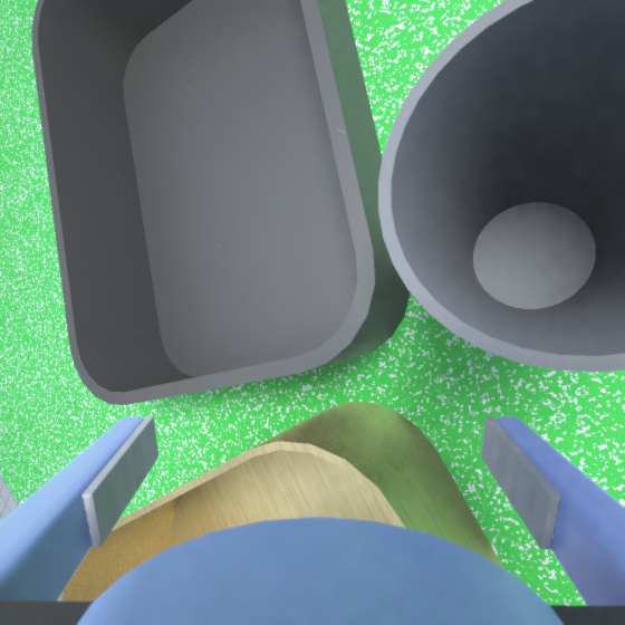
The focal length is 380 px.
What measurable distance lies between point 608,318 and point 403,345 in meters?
0.104

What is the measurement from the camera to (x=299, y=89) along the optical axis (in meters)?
0.226

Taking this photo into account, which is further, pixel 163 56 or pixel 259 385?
pixel 163 56

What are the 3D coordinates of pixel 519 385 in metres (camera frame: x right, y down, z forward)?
(0.095, 0.034, 0.177)

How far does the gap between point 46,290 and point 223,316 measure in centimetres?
19.8

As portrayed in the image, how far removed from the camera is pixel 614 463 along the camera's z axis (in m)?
0.161

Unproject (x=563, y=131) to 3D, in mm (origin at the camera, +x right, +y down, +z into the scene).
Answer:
(77, -56, 118)

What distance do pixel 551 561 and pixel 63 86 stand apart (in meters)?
0.377

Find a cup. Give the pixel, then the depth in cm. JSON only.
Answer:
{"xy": [518, 184], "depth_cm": 15.5}

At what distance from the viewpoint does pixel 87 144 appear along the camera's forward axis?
254mm

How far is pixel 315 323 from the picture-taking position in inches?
8.63

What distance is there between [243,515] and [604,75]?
10.22 inches

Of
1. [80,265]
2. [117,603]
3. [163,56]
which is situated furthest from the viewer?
[163,56]

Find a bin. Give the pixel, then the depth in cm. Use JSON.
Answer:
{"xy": [211, 191], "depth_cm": 25.4}

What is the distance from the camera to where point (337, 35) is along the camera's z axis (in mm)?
175

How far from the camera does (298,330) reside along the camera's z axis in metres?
0.224

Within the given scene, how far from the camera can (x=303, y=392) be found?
0.225 meters

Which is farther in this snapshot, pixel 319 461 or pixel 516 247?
pixel 319 461

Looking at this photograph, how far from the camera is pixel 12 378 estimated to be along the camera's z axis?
1.168 feet
